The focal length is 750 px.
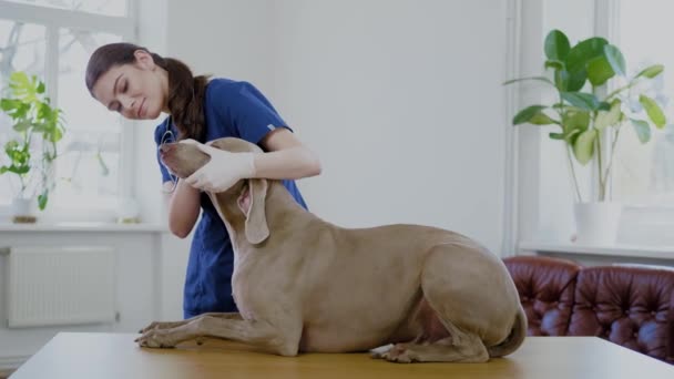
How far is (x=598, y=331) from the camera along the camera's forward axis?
2689mm

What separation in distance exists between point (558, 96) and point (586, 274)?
1.01m

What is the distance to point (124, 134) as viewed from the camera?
15.7 feet

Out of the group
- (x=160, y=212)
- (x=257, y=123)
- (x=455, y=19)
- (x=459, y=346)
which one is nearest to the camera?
(x=459, y=346)

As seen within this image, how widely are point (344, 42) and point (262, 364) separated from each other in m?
3.36

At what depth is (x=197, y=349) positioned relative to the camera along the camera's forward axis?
1368mm

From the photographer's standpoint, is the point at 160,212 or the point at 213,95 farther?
the point at 160,212

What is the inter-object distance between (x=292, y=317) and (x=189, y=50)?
3.54m

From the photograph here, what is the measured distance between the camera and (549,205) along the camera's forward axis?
343cm

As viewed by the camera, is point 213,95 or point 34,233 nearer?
point 213,95

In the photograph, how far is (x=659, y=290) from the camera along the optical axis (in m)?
2.51

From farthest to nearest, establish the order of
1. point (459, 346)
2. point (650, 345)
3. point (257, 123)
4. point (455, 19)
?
point (455, 19), point (650, 345), point (257, 123), point (459, 346)

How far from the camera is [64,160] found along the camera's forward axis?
15.3ft

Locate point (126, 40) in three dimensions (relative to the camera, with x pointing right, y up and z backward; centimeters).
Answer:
(-133, 94, -475)

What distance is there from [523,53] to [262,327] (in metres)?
2.56

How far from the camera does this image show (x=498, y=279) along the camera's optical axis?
4.20ft

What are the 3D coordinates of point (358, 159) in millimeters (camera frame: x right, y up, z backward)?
(122, 173, -4258)

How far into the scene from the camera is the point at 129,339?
1476 millimetres

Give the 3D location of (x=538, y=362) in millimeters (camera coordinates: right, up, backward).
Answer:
(365, -314, -1362)

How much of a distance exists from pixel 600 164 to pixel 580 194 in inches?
7.7

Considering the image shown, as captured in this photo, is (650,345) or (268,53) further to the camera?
(268,53)

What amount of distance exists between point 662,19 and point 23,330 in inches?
145

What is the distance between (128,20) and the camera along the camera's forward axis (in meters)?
4.75
